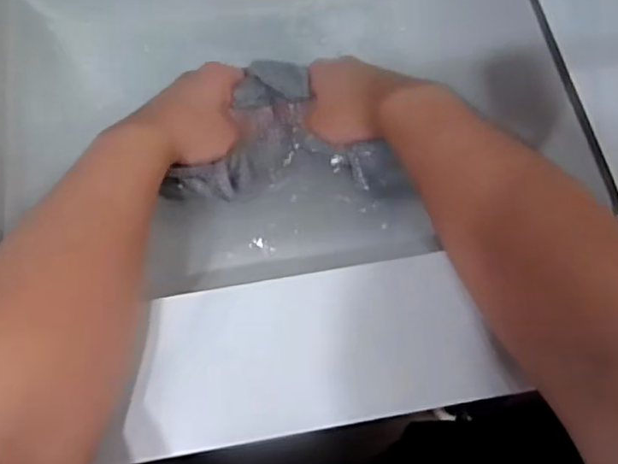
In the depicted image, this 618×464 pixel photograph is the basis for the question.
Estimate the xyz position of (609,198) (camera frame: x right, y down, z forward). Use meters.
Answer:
(0.214, -0.028, 0.449)

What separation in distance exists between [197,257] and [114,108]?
17.6 centimetres

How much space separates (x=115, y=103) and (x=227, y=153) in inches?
5.62

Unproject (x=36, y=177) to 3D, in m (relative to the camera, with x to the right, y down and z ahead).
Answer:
(-0.221, -0.046, 0.474)

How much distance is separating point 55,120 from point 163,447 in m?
0.288

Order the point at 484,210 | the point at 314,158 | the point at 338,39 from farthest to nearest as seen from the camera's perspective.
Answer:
the point at 338,39 > the point at 314,158 > the point at 484,210

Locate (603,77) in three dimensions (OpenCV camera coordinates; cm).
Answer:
(21.8, -11.9, 45.2)

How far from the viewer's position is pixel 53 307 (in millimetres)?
315

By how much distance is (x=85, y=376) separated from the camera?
12.52 inches

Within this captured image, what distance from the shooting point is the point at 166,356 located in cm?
38.8

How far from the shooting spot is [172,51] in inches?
22.13

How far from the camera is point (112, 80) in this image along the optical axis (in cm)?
54.4

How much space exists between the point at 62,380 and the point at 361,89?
28.9cm

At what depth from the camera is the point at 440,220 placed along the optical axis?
1.290ft

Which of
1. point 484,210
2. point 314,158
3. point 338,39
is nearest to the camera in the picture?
point 484,210

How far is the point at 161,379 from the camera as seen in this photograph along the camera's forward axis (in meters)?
0.385

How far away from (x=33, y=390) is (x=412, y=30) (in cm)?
45.6

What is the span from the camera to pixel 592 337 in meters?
0.312

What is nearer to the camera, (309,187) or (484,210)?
(484,210)

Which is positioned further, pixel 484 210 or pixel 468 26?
pixel 468 26

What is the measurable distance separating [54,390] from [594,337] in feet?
0.858

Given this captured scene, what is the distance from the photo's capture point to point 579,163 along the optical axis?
1.532 feet
